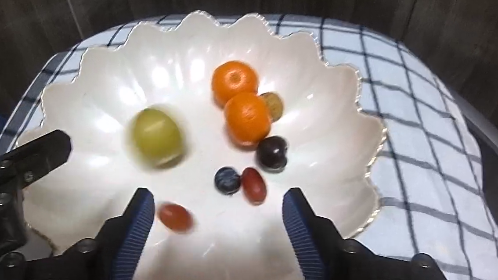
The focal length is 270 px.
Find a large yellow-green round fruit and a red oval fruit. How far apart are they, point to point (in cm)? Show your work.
Large yellow-green round fruit: at (156, 135), depth ≈ 20.3 cm
Red oval fruit: at (252, 181), depth ≈ 20.0 cm
Difference in the image plane ≈ 8.0 cm
Depth difference = 20.3 − 20.0 = 0.3 cm
Total distance = √(difference in the image plane² + depth difference²) = √(8.0² + 0.3²) = 8.0 cm
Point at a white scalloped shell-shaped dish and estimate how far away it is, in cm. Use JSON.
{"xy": [237, 256], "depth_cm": 17.5}
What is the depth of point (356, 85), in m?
0.200
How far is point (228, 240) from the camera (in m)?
0.185
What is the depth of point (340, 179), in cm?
18.0
